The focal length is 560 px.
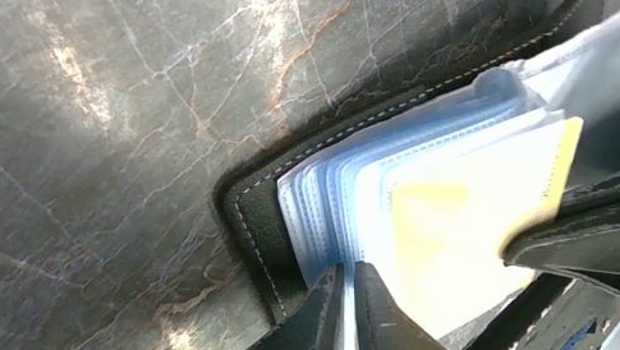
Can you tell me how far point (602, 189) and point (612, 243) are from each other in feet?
0.056

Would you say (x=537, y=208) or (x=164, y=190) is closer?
(x=164, y=190)

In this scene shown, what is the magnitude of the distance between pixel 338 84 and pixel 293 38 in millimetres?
18

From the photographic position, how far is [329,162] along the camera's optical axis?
0.128 metres

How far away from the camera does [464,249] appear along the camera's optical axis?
0.543 ft

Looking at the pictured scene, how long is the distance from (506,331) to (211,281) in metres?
0.205

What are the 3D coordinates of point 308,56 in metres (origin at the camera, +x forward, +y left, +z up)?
(0.127, 0.000, 0.027)

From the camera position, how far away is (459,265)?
17.0 centimetres

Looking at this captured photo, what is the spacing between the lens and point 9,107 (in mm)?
91

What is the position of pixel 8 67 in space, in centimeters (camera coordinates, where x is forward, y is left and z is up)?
(8.9, 4.6, 1.6)

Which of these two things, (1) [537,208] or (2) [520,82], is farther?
(1) [537,208]

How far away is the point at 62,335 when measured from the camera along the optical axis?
0.109 meters

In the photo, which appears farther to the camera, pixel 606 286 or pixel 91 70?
pixel 606 286

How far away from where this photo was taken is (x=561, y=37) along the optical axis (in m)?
0.156

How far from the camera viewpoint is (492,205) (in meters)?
0.157

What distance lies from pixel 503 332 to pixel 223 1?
237 millimetres

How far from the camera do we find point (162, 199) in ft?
0.375

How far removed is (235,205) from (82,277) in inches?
1.32

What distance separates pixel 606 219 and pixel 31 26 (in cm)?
15.2

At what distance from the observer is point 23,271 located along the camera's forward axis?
3.95 inches

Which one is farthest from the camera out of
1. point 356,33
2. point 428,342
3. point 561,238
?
point 561,238

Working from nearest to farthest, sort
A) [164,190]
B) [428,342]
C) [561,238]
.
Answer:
[428,342] < [164,190] < [561,238]

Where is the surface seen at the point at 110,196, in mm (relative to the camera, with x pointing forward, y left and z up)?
(107, 37, -4)
